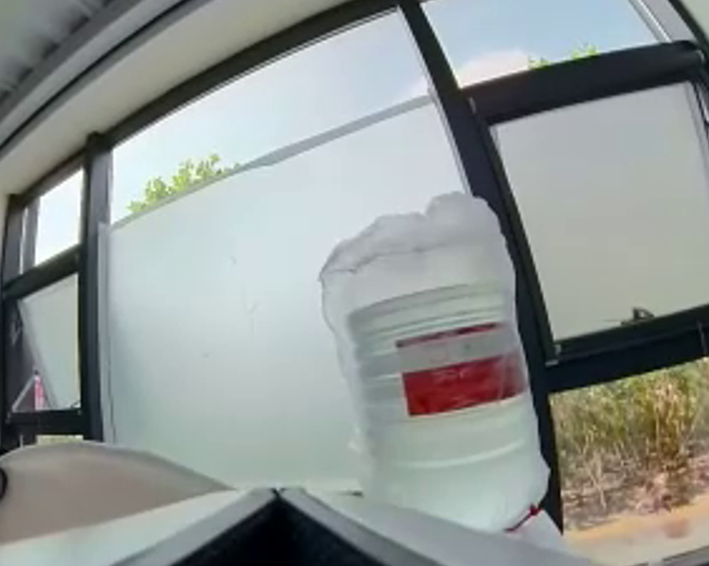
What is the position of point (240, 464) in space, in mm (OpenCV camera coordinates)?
(-388, 644, 1207)

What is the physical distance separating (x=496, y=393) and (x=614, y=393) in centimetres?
81.0

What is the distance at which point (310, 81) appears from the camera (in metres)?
1.418

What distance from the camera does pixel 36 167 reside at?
175.2 centimetres

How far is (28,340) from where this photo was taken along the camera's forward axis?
1.687 m

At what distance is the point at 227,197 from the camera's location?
56.09 inches

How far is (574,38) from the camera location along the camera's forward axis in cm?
117.2

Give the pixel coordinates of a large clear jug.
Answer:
(441,350)

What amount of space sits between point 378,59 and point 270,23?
1.643ft

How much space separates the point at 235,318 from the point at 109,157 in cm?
126.1

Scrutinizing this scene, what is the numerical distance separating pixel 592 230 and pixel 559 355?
0.382 metres

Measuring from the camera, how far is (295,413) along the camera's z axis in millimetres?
1191

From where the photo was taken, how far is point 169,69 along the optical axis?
147.7cm

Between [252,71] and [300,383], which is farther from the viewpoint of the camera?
[252,71]

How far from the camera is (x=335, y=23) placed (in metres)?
1.410

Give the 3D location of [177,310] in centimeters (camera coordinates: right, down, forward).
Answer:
(-70.2, 10.6, 139.7)

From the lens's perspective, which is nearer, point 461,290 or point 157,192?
point 461,290

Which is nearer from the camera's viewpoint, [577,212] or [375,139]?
[577,212]
